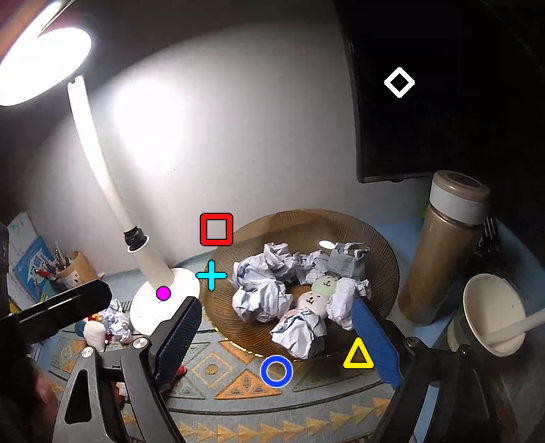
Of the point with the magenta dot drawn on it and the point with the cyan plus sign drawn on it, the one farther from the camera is the point with the magenta dot drawn on it.
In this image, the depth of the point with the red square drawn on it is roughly 388 mm.
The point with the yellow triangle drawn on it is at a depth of 230 mm.
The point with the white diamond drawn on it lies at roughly 157 mm from the camera.
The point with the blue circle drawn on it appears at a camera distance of 231 mm.
